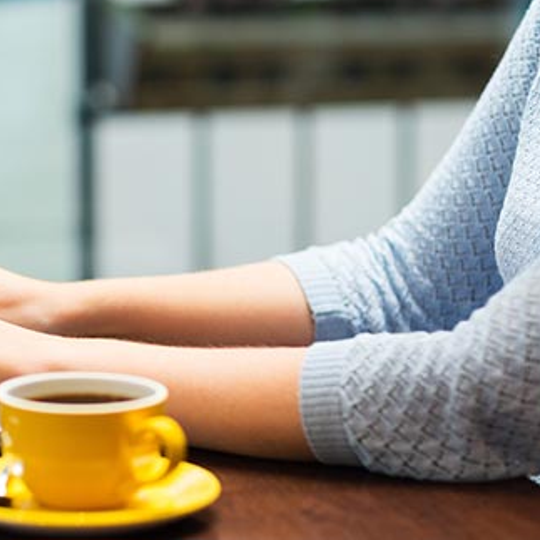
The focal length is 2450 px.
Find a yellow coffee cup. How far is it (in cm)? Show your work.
Pixel: (86, 437)
Edge pixels: (0, 430), (184, 445)
Span in the image = √((184 − 0)² + (445 − 430)²) = 185 px
Real span ≈ 9.6 cm
Distance = focal length × real span / span in the image = 2450 × 9.6 / 185 = 127.1 cm
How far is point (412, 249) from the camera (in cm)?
172.2
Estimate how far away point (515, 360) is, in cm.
135.2
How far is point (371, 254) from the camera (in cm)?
172.6
